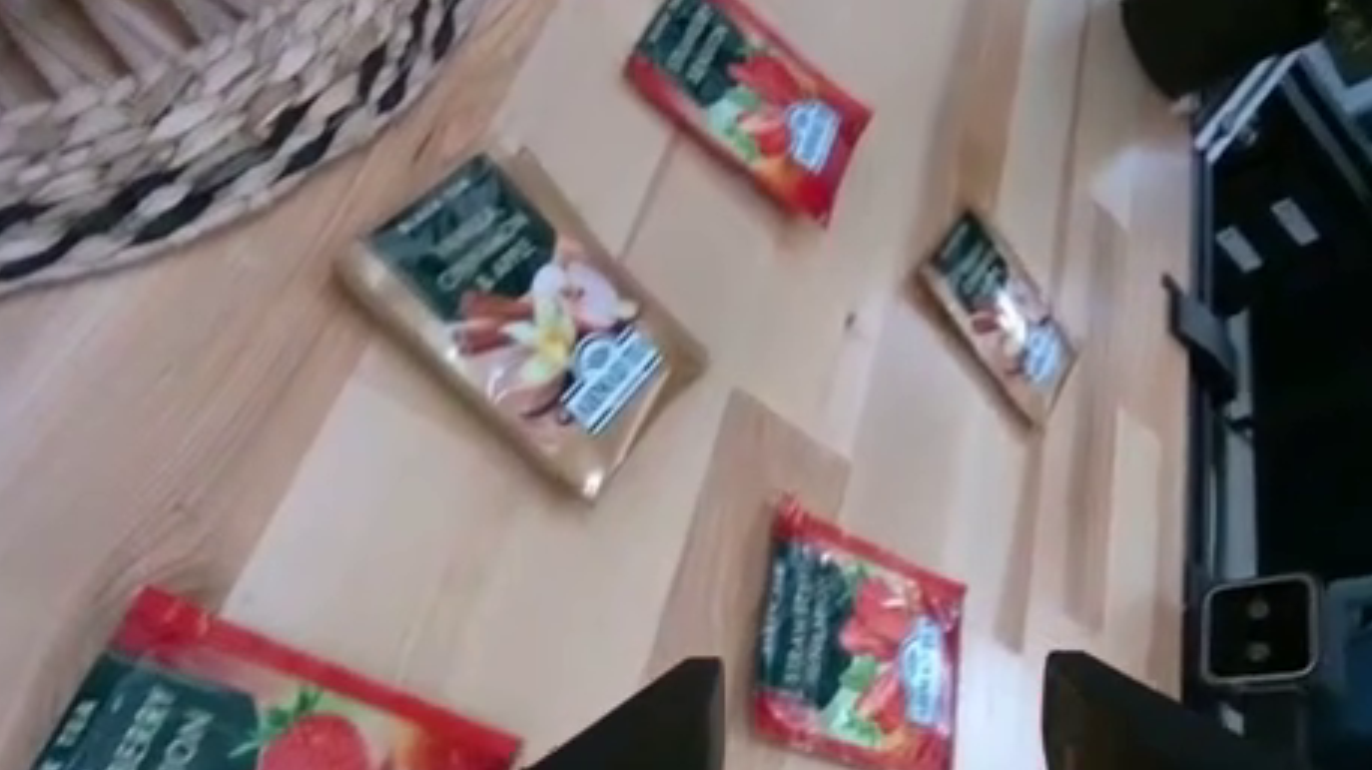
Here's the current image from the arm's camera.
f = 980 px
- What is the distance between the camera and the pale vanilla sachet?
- The estimated depth of the pale vanilla sachet from the camera is 23.2 centimeters.
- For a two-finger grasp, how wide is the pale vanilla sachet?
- The true width of the pale vanilla sachet is 7.3 centimeters.
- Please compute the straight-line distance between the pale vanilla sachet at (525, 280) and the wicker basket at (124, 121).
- Straight-line distance, the pale vanilla sachet to the wicker basket: 8.2 centimeters.
